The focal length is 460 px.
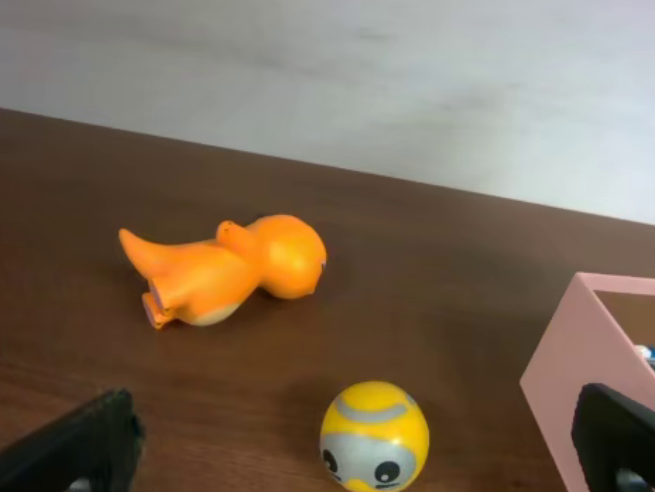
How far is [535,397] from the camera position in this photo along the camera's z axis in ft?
1.002

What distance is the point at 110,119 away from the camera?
2.124ft

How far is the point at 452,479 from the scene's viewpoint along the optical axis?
26.0cm

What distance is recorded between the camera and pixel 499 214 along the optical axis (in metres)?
0.570

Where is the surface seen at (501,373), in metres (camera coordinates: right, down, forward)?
(0.131, 0.096, 0.335)

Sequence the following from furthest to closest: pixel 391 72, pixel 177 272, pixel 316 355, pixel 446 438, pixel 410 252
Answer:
1. pixel 391 72
2. pixel 410 252
3. pixel 316 355
4. pixel 177 272
5. pixel 446 438

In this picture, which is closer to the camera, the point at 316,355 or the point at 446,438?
the point at 446,438

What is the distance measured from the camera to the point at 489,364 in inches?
13.46

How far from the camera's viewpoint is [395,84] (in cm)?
56.5

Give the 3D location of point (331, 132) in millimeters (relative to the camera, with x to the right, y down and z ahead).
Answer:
(6, -150, 608)

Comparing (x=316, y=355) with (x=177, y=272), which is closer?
(x=177, y=272)

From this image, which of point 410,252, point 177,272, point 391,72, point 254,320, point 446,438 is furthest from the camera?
point 391,72

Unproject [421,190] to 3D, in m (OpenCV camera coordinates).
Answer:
(0.125, -0.074, 0.601)

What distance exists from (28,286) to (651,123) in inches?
26.65

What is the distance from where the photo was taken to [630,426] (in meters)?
0.073

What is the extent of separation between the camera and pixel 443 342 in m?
0.357

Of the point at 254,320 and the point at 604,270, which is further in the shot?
the point at 604,270

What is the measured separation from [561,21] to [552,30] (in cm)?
1.2

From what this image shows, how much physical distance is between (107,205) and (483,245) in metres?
0.395

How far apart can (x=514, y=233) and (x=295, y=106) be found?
0.318 m

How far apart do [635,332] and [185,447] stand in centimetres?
29.1

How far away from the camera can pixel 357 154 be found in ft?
2.029

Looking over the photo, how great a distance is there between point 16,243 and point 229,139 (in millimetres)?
301
